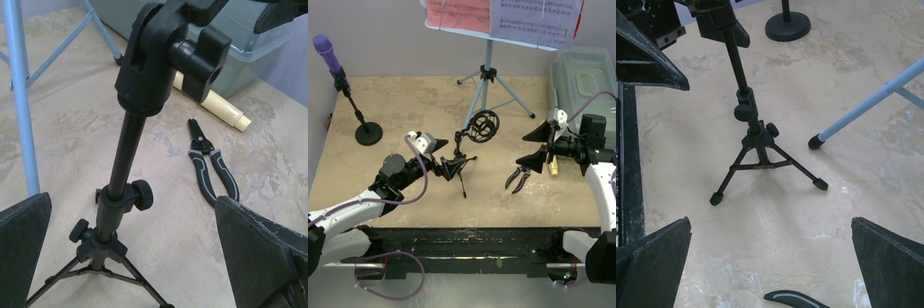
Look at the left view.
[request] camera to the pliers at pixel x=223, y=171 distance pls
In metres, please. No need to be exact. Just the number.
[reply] 0.42
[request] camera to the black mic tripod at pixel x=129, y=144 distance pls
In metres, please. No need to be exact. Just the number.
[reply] 0.14
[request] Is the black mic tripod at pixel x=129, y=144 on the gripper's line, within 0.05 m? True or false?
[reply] true
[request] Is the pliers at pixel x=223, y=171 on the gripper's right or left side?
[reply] right
